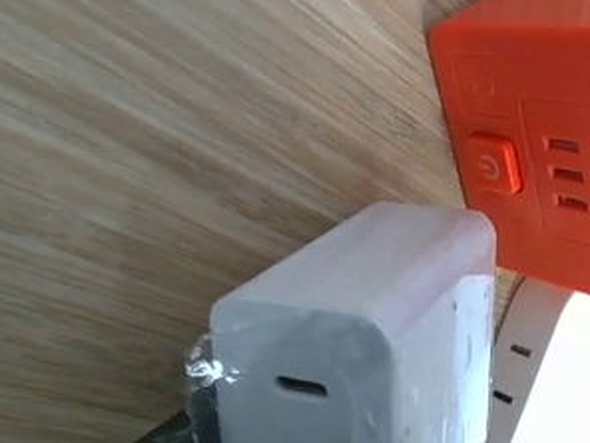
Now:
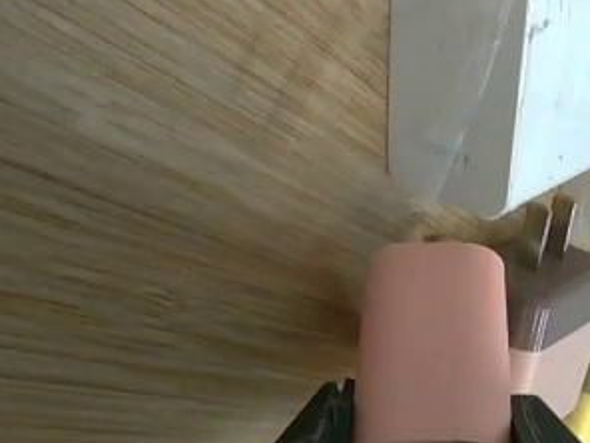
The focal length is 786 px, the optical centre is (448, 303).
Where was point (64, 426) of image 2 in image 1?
out of view
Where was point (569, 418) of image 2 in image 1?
out of view
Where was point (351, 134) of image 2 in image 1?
out of view
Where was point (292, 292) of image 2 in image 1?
out of view
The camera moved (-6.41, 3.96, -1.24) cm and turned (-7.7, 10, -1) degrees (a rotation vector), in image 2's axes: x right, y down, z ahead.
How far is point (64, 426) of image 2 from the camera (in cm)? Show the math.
Match in image 1: out of view, so can't triangulate
Depth by eye ~ 11.4 cm
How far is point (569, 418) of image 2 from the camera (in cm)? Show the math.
Match in image 1: out of view, so can't triangulate
Depth by eye ~ 22.6 cm
